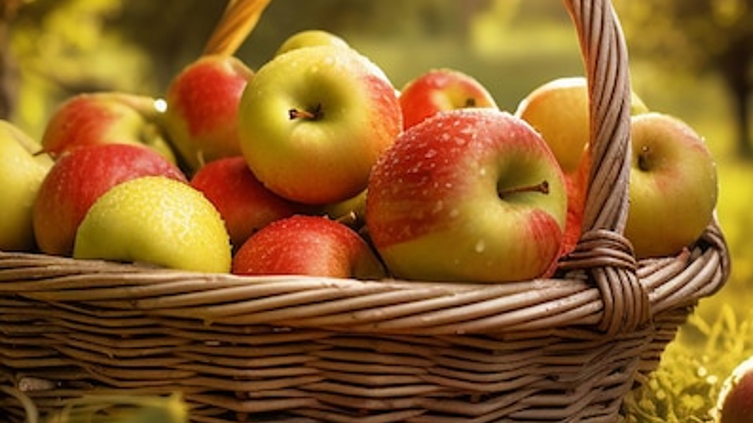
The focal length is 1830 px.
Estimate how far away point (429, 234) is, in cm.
72.0
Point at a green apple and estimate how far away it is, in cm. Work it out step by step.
Pixel: (467, 200)
Endpoints: (367, 203), (566, 198)
Apparent span = √((566 - 367)² + (203 - 198)²) = 199 px
Physical span ≈ 7.9 cm
Distance from the camera = focal length · physical span / apparent span = 1830 · 7.9 / 199 = 72.6 cm
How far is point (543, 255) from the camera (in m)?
0.728
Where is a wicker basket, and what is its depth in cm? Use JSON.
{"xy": [351, 331], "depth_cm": 68.6}
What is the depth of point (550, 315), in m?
0.690
